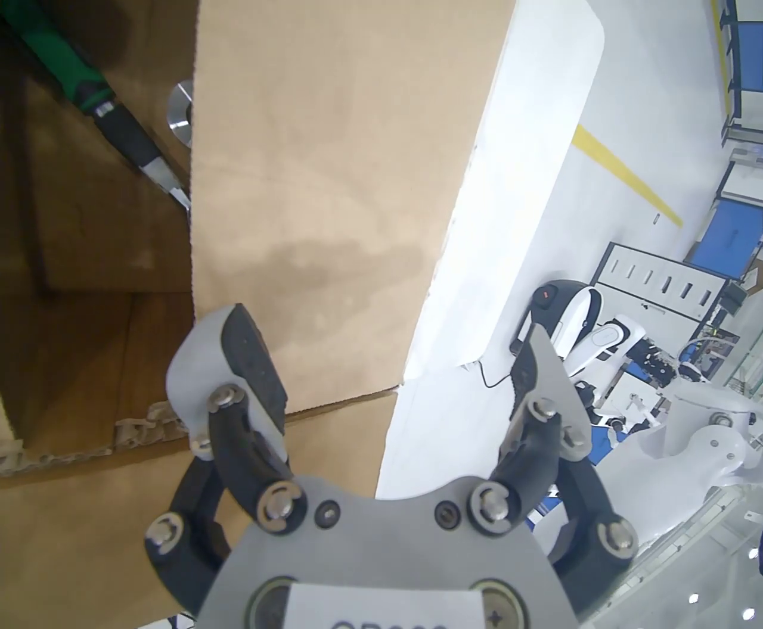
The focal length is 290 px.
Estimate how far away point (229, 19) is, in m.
0.074
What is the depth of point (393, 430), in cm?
174.8
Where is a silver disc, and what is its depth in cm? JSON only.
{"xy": [177, 113], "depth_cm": 15.0}
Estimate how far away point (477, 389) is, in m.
2.221
